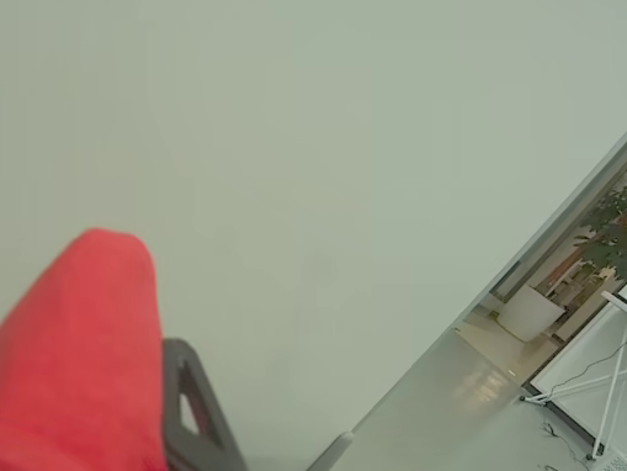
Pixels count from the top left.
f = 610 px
Depth to the spot at pixel column 513, row 4, please.
75.7 centimeters
Which one is farther, camera-wise: the spot at pixel column 244, row 250 or the spot at pixel column 56, row 4?
the spot at pixel column 244, row 250
is the camera less than 200 centimeters away from the spot at pixel column 482, row 19
(yes/no)
yes
Camera-to-spot at pixel column 482, row 337 range?
445.3 centimeters
Between the spot at pixel column 208, row 147 and the spot at pixel column 330, row 454, what's closest to the camera?
the spot at pixel column 208, row 147
Can you estimate how far the spot at pixel column 56, row 4 is from the spot at pixel column 482, row 19?
47.7 centimeters
How much distance lies between the spot at pixel column 513, row 4 and the spot at pixel column 208, row 147, point to point?
38.3 centimeters
